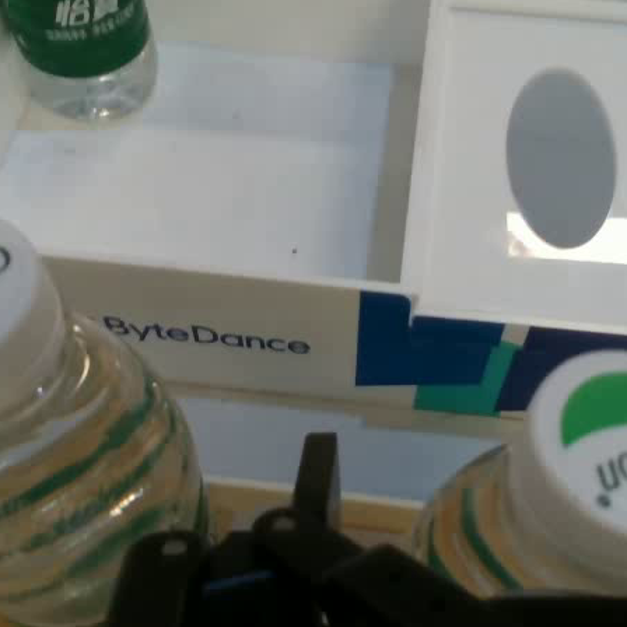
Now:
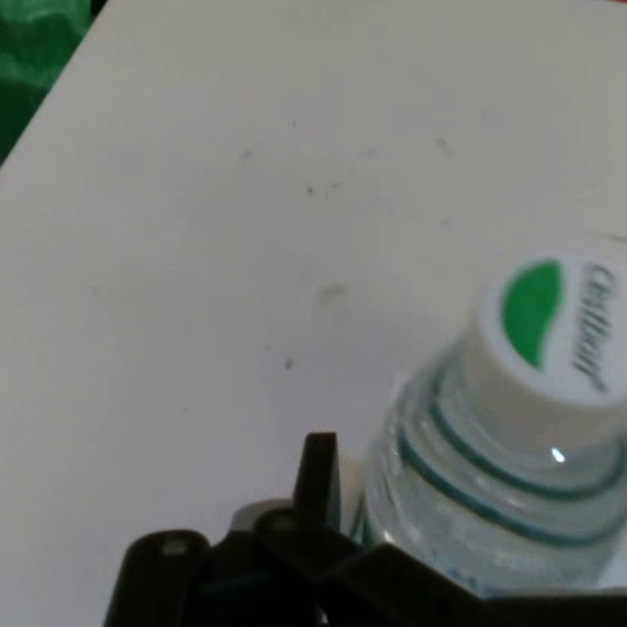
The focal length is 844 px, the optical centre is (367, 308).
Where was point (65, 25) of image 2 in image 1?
out of view
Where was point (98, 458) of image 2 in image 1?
out of view
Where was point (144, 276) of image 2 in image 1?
out of view
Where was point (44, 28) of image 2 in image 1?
out of view
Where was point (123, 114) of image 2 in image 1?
out of view
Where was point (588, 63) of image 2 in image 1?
out of view
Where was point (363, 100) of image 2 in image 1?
out of view
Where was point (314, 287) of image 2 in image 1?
out of view
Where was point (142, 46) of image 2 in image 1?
out of view
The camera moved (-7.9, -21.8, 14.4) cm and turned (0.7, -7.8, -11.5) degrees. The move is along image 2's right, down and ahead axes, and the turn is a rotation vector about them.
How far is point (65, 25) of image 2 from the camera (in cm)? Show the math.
In image 1: out of view, so can't triangulate
Depth ≈ 57.8 cm
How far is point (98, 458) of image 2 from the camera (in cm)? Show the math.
In image 1: out of view, so can't triangulate
Depth ≈ 32.3 cm
